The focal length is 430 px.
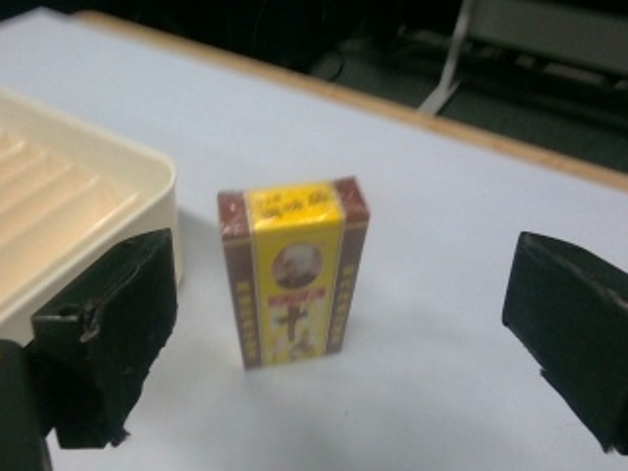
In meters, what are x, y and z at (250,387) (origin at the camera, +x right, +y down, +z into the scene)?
(-0.037, 0.087, 0.242)

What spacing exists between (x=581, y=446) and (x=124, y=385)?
0.834 feet

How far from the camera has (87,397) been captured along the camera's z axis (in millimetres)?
65

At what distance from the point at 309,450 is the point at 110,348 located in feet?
0.601

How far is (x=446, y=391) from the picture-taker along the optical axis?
24.8 centimetres

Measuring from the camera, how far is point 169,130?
40.7cm

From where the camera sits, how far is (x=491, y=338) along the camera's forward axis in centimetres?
27.4

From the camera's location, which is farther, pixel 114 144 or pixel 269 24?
pixel 269 24

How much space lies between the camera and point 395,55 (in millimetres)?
1887

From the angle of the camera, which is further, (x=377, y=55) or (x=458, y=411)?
(x=377, y=55)

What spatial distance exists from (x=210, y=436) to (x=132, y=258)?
6.91 inches

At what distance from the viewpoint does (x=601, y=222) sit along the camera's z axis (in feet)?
1.157

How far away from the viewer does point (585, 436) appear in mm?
236

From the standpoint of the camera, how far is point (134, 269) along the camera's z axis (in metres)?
0.076

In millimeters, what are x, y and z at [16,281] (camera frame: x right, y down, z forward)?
(-166, 26, 231)

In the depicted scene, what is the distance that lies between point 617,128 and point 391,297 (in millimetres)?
1765

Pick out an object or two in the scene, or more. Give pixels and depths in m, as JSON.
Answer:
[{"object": "small box", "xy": [295, 269], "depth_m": 0.185}]

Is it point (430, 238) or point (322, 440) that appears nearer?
point (322, 440)
